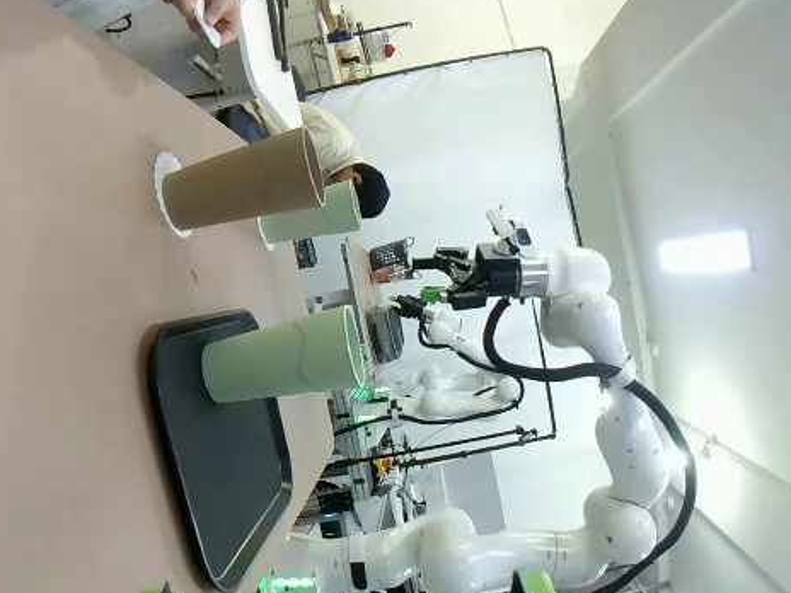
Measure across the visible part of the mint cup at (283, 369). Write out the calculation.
Real span ≈ 6.9 cm
Endpoints: (277, 326), (287, 393)
Span in pixels = √((287 - 277)² + (393 - 326)²) = 68 px
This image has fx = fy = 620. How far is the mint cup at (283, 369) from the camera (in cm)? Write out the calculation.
Depth = focal length · real span / span in pixels = 620 · 6.9 / 68 = 62.9 cm
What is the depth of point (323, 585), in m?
1.083
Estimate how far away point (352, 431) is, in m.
2.510
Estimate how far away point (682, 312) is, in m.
3.386
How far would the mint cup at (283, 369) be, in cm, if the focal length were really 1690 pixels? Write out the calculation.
Depth = focal length · real span / span in pixels = 1690 · 6.9 / 68 = 171.5 cm
